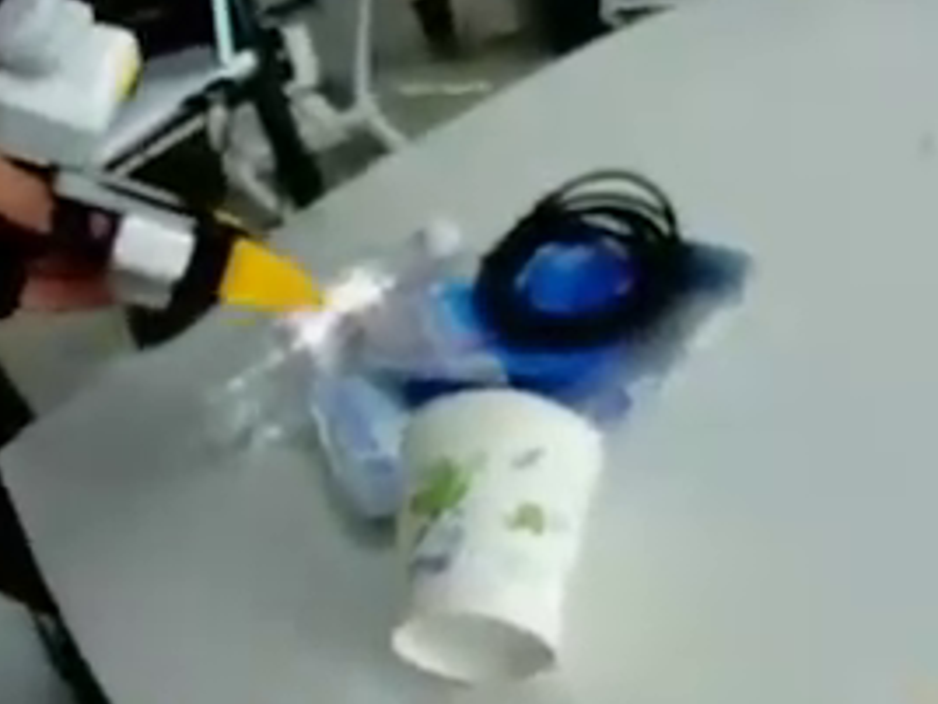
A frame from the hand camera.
3 centimetres of clearance, enough for the cup? Answer yes or no. -> No.
which one is more distant the cup or the bag -> bag
What's the end-to-end length of the cup? Report lengths in cm. -> 9.8
What is the distance between the bag at pixel (586,380) and the cup at pixel (484,530), measured point to point? Report lengths in cm. -> 11.6
